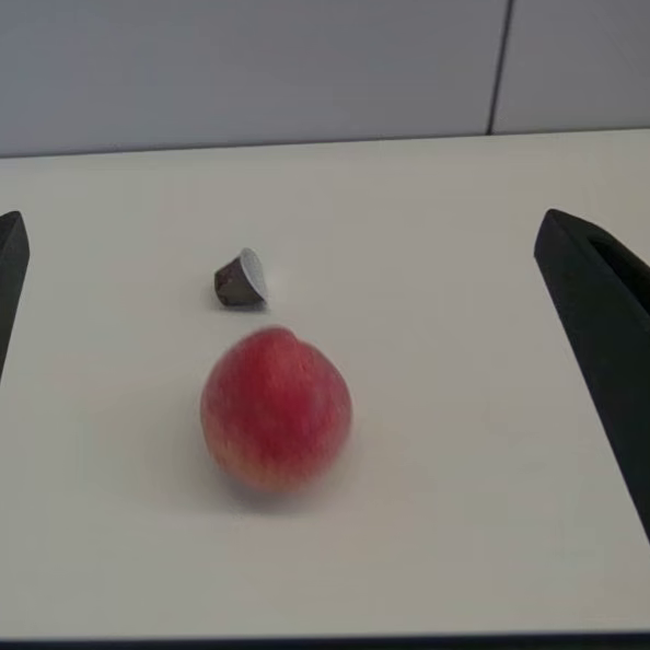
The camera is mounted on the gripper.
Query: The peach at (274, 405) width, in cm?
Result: I'd estimate 7.1 cm.
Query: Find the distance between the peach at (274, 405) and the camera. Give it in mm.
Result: About 318 mm.
